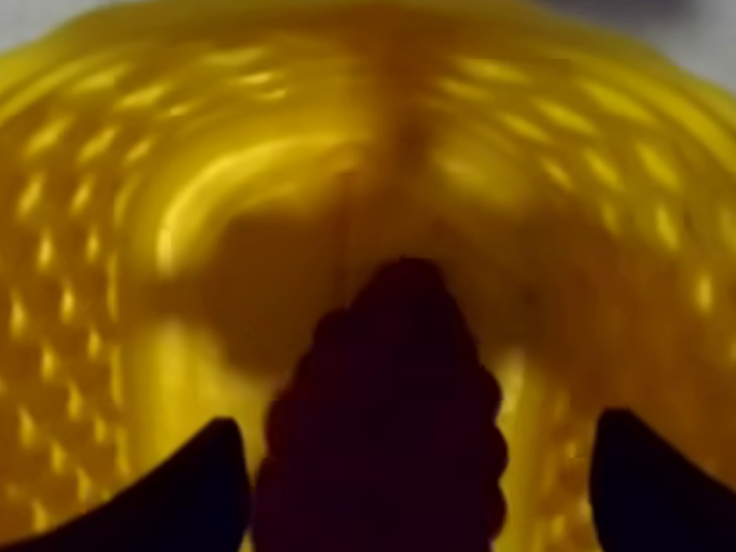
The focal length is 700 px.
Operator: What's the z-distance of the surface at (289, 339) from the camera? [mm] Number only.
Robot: 201
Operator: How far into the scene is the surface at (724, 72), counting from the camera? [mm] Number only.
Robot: 198
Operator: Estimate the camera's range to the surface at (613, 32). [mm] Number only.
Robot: 197
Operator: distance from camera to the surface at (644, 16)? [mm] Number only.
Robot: 196
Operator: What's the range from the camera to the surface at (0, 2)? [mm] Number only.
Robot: 198
